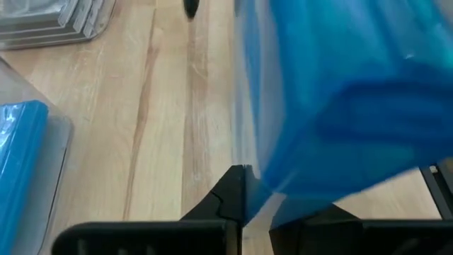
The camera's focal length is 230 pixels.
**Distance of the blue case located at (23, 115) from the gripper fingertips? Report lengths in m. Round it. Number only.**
0.21

